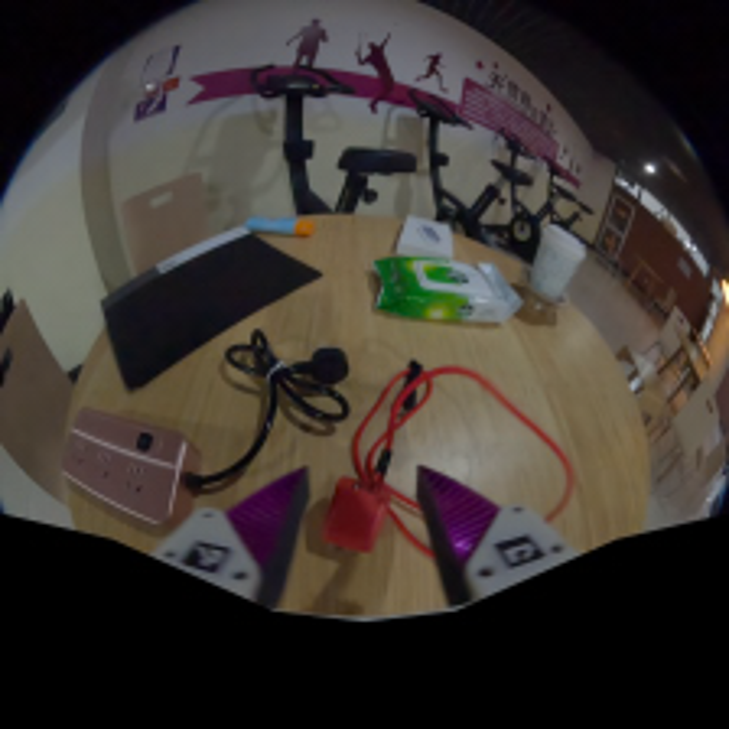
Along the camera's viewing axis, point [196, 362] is 28 cm out.
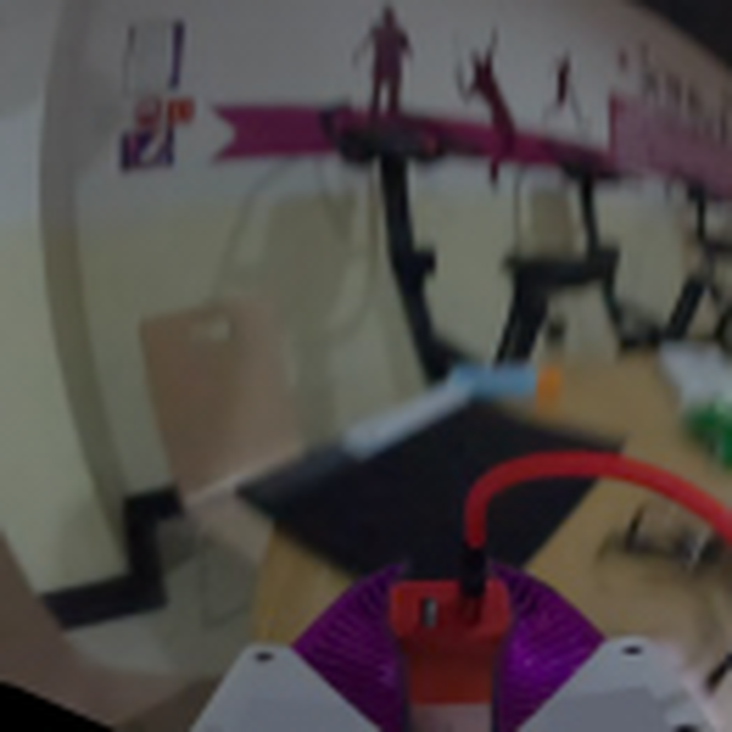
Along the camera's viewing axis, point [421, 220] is 202 cm out.
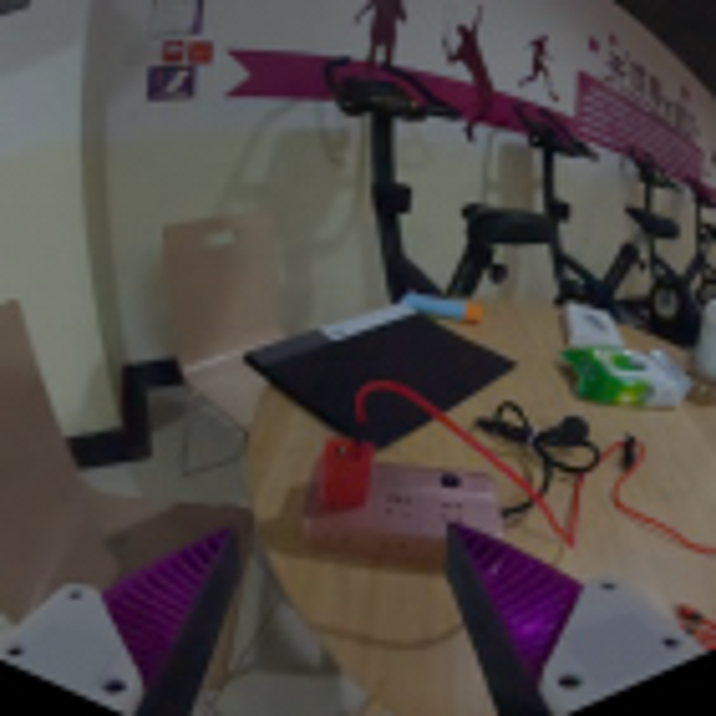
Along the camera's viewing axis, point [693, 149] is 325 cm out.
